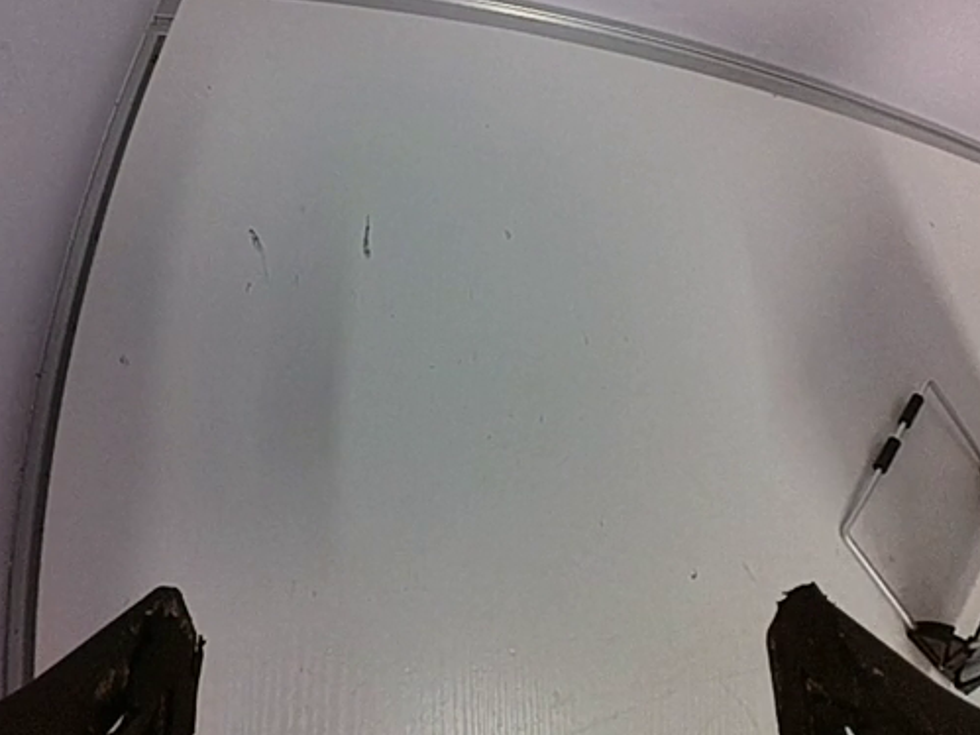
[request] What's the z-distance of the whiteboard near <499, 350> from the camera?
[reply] 36.6 cm.
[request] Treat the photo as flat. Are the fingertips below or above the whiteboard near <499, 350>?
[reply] Below.
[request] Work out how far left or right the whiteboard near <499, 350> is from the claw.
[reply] Right 0.4 cm.
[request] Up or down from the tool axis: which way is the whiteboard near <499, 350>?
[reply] Down.
